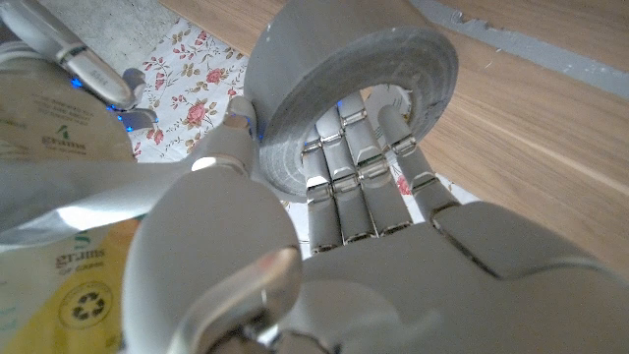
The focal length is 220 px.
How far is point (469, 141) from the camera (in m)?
0.346
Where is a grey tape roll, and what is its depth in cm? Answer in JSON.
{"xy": [339, 45], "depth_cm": 8.5}
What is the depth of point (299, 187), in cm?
13.9
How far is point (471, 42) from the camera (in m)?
0.242
